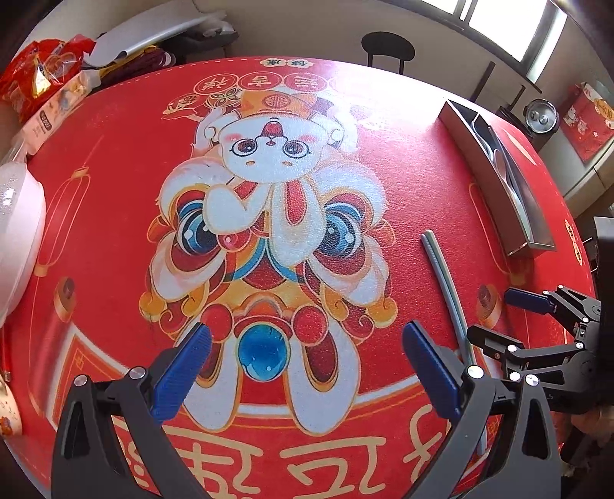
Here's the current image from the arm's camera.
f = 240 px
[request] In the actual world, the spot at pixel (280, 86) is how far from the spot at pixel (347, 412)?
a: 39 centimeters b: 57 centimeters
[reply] a
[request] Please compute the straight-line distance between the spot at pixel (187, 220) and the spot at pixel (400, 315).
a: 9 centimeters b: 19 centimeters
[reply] b
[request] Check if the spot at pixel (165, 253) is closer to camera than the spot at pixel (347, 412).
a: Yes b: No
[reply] b
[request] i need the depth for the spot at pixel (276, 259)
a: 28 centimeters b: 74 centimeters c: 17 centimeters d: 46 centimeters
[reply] c
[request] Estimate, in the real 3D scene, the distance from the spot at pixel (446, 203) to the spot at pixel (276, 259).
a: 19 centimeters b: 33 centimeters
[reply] a
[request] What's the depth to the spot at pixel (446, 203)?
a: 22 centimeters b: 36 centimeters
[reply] a
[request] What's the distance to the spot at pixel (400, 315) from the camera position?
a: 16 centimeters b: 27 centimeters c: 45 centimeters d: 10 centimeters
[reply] a
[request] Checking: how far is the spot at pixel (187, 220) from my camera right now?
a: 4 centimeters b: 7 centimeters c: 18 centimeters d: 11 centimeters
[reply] c
